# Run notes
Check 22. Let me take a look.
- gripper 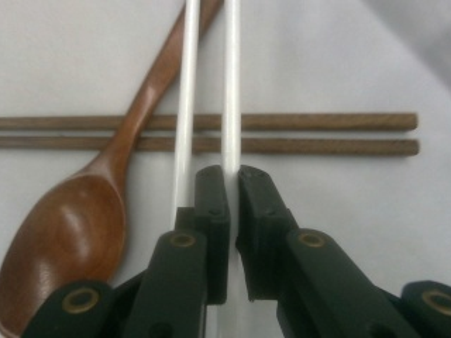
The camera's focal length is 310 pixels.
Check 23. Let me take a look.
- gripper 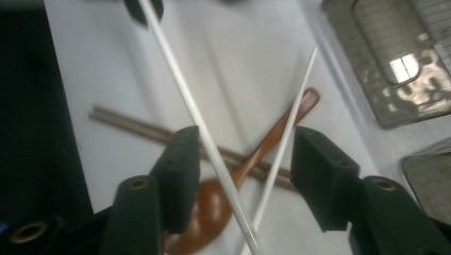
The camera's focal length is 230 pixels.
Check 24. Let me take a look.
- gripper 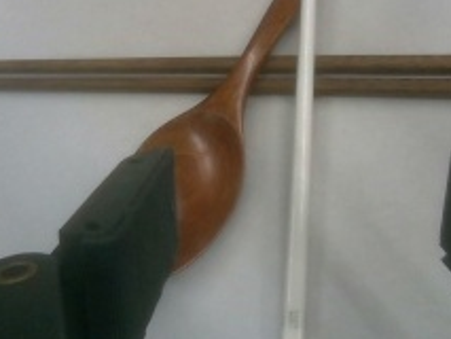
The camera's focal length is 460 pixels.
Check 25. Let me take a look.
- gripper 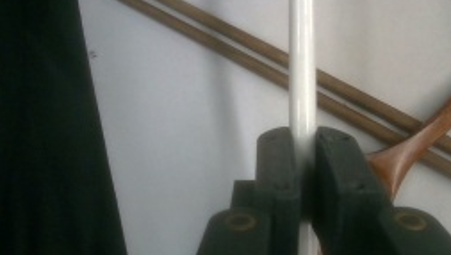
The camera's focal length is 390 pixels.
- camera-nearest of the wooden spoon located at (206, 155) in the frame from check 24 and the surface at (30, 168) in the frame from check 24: The wooden spoon located at (206, 155) in the frame from check 24.
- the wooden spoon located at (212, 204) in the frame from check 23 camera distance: 171 mm.
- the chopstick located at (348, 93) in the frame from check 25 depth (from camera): 157 mm.
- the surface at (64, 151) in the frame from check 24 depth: 184 mm.
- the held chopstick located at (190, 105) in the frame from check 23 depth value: 201 mm.
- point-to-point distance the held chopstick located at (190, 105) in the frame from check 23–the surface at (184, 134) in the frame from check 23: 109 mm.
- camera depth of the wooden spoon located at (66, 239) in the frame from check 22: 108 mm.
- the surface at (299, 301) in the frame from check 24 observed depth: 161 mm.
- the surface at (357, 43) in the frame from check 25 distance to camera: 162 mm.
